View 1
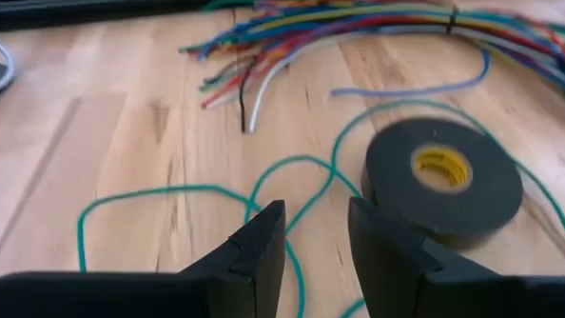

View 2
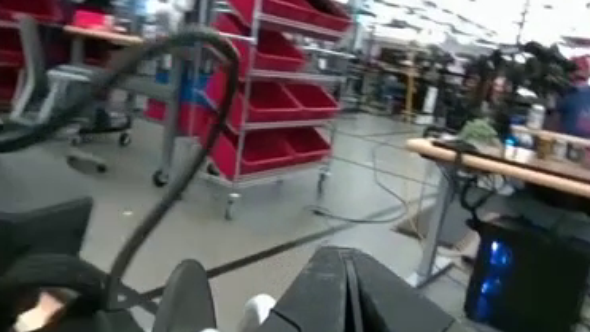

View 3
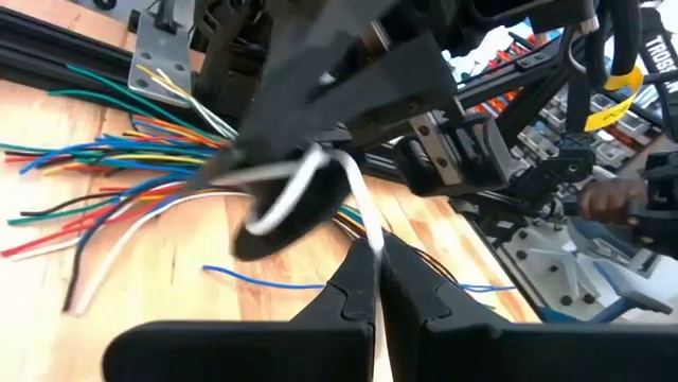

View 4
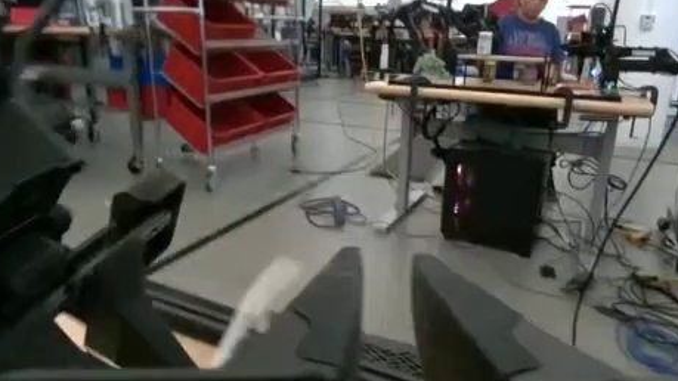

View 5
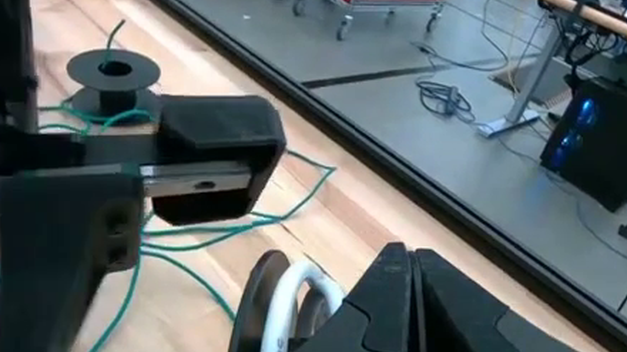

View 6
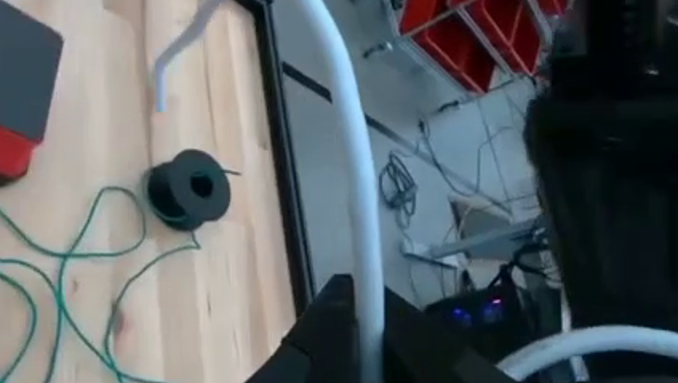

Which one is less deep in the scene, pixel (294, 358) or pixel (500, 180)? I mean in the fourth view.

Going with pixel (294, 358).

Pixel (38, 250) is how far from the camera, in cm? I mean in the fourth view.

19.1 centimetres.

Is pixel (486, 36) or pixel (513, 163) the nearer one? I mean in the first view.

Pixel (513, 163) is closer.

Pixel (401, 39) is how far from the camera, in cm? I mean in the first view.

Somewhere near 26.6 centimetres.

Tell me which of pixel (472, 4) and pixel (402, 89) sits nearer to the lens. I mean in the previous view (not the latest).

Pixel (402, 89) is closer to the camera.

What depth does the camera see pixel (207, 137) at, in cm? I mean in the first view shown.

Its depth is about 20.6 centimetres.

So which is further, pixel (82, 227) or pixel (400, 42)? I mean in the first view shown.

It would be pixel (400, 42).

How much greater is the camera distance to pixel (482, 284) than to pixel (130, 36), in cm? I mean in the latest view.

Close to 273.1 centimetres.

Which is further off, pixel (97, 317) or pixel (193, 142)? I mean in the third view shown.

Pixel (193, 142) is further.

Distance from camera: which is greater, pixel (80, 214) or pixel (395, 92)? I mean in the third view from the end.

Pixel (80, 214) is more distant.

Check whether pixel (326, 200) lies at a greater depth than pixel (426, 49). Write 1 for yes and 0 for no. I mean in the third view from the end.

1

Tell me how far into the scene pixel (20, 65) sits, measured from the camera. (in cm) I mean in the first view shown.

I'd say 27.7 centimetres.

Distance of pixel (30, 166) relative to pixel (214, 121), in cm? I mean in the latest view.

They're about 22.1 centimetres apart.

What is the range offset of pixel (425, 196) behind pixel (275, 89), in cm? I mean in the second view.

Approximately 77.0 centimetres.

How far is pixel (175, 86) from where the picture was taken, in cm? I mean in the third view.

The depth is 29.5 centimetres.

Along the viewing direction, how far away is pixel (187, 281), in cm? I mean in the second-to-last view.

28.3 centimetres.

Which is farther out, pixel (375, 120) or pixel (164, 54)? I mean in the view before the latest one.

Pixel (375, 120), by depth.

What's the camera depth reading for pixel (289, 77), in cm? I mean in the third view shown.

About 10.7 centimetres from the camera.

